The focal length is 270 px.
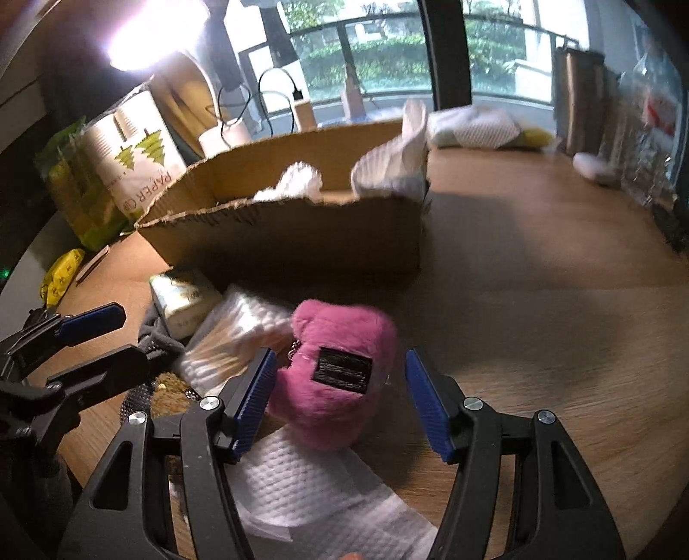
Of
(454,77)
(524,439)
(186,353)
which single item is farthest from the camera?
(454,77)

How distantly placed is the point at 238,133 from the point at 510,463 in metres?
0.53

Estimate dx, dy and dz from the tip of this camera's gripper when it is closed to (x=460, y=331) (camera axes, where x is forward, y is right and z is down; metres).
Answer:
(0.011, 0.067, -0.008)

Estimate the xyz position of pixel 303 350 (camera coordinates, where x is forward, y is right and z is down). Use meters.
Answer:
(0.115, -0.017, 0.030)

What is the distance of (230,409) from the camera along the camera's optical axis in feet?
0.24

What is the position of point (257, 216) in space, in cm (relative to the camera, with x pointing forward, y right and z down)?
(15.0, -5.0, -3.9)

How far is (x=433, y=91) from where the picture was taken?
0.41 metres

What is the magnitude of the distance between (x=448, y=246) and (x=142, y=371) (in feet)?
0.67

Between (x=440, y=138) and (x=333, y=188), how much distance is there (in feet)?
0.53

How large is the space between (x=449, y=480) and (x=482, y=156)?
32.3cm

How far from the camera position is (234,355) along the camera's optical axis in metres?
0.13

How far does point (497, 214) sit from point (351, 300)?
0.15 m

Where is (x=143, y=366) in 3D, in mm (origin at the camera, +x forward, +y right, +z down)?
(89, -87, 37)

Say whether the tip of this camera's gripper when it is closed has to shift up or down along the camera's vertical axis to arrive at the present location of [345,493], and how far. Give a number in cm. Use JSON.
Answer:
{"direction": "down", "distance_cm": 6.2}

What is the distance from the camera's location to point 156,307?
17.8 centimetres

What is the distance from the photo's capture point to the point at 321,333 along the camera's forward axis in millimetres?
117

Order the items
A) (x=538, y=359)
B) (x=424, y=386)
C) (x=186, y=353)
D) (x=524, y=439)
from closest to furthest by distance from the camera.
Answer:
(x=524, y=439) → (x=424, y=386) → (x=538, y=359) → (x=186, y=353)

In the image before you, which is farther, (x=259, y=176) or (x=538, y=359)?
(x=259, y=176)

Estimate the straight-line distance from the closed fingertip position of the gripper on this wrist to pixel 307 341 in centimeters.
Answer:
2.2

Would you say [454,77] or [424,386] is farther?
[454,77]

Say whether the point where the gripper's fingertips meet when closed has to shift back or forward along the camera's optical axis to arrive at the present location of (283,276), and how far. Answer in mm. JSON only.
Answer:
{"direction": "forward", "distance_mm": 67}

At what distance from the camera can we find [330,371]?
10.8 cm

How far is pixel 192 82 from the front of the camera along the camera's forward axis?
328 mm

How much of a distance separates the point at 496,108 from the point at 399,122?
0.21 m

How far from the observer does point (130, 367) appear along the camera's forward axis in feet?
0.27

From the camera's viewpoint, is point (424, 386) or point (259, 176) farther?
point (259, 176)

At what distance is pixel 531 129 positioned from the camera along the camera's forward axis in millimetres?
236
